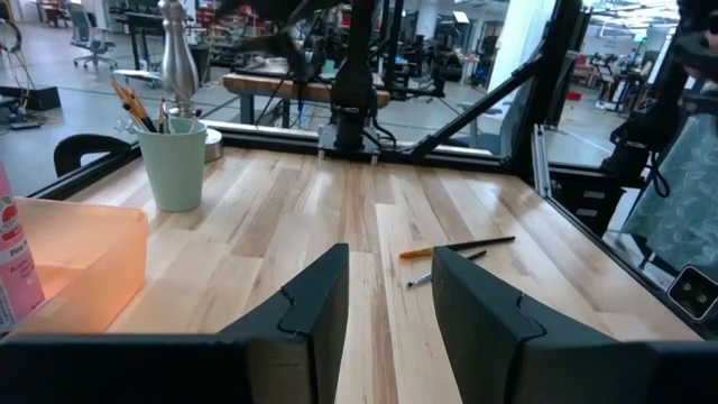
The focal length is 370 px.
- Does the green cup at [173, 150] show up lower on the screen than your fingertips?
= no
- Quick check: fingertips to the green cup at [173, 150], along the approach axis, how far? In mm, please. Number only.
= 334
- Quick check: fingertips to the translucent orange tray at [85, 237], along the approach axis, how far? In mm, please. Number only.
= 215
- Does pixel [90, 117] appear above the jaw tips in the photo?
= yes
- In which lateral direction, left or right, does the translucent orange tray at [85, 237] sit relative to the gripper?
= left
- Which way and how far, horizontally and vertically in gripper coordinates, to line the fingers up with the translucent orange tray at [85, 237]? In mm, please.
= 274 left / 89 down
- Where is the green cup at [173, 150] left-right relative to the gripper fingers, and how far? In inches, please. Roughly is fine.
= 9 left
